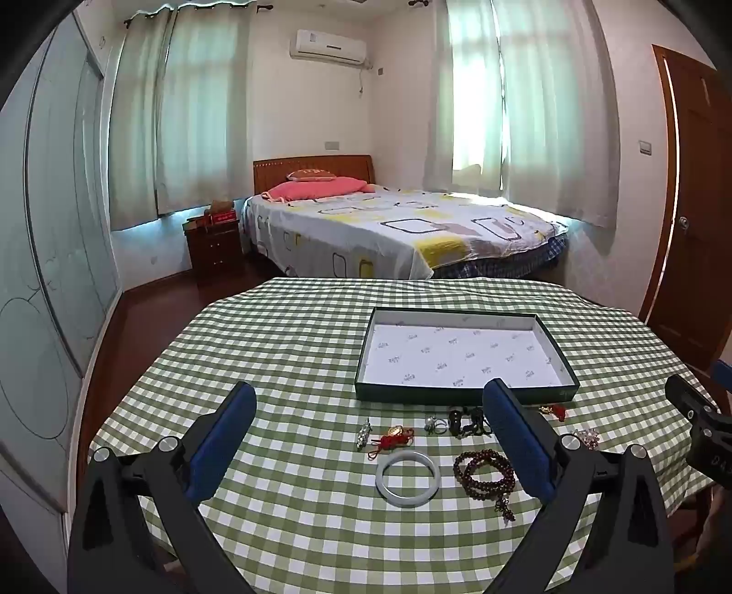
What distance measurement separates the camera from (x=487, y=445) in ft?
0.95

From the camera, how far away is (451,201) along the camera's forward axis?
5.958 ft

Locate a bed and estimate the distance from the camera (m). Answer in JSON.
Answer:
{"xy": [390, 228], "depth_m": 0.993}

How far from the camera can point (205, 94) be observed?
5.186 feet

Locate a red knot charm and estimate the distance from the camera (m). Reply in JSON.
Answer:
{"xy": [395, 437], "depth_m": 0.301}

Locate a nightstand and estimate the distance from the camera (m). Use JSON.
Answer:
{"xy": [214, 246], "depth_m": 1.951}

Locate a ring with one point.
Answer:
(433, 425)

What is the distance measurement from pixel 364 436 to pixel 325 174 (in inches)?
95.40

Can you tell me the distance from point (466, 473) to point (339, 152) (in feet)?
10.12

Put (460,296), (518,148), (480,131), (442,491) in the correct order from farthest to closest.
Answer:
(480,131)
(518,148)
(460,296)
(442,491)

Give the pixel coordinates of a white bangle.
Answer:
[407,473]

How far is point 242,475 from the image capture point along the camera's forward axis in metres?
0.25

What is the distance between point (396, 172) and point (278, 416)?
111.70 inches

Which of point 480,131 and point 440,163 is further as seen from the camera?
point 440,163

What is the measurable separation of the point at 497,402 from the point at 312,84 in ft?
10.50

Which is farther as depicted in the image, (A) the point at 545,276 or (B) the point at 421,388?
(A) the point at 545,276

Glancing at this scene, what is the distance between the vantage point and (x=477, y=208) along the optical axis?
163.2 cm

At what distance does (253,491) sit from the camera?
0.24m

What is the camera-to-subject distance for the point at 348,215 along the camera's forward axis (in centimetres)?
123.7

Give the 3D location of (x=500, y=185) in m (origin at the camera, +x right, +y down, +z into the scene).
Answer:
(0.987, -0.911, 1.819)

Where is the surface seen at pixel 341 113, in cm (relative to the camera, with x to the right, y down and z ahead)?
(-31.2, -210.1, 252.6)

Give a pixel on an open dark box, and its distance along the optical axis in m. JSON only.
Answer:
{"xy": [461, 393], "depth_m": 0.339}

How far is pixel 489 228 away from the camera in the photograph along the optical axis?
1.18 m
